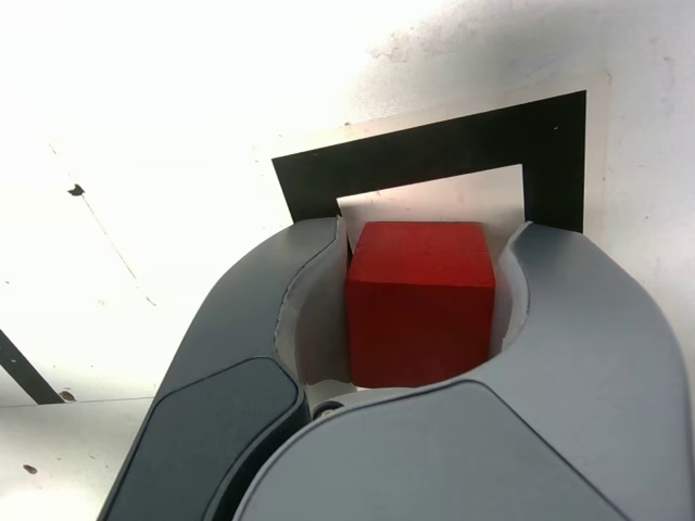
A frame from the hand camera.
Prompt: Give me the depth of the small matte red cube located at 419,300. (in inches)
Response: 4.5 inches

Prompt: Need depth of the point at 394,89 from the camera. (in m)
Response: 0.126 metres

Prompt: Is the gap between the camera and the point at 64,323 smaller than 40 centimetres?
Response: yes

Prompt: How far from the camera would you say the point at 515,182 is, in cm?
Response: 13.7 centimetres

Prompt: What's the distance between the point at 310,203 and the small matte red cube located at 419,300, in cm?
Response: 5.8 centimetres

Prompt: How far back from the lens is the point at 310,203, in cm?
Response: 15.1 centimetres

